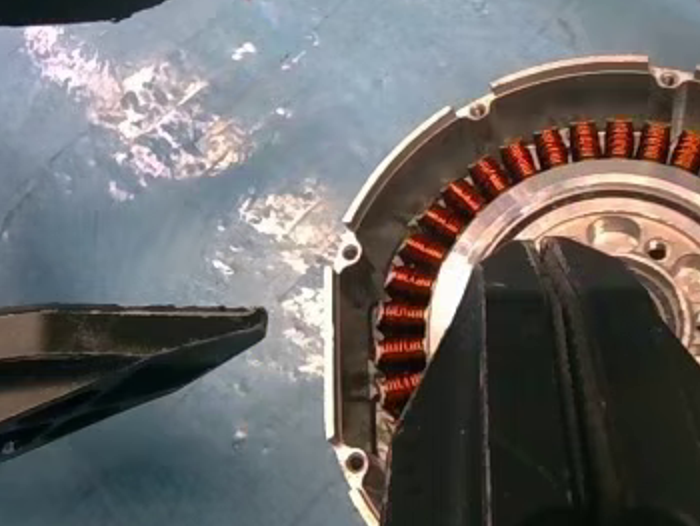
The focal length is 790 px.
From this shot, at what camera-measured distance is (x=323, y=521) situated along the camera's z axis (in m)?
0.154

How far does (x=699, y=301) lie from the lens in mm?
122

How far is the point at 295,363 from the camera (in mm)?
167

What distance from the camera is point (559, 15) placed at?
0.594ft

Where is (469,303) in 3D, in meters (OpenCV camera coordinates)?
(0.013, 0.004, 0.086)

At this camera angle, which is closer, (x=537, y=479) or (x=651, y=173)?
(x=537, y=479)

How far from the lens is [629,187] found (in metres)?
0.133

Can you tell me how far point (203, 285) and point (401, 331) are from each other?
0.059m

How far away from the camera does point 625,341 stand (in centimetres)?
7.2

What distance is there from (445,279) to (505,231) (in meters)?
0.013

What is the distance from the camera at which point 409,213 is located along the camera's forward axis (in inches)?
5.79

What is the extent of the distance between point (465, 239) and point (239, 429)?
6.2 cm

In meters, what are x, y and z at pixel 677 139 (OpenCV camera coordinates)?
(0.060, -0.023, 0.139)

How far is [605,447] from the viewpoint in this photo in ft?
0.203

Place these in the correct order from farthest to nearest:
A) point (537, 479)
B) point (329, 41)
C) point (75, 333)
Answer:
point (329, 41)
point (75, 333)
point (537, 479)

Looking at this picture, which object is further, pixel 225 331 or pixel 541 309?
pixel 225 331

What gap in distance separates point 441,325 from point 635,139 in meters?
0.050

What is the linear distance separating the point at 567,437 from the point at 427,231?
0.081 m

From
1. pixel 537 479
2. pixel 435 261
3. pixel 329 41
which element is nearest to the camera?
pixel 537 479

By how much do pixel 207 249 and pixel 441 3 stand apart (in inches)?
3.23

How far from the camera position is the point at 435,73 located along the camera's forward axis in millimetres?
184

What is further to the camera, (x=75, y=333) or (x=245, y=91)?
(x=245, y=91)

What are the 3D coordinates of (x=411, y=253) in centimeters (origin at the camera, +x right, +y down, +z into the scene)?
(1.1, -0.2, 14.1)
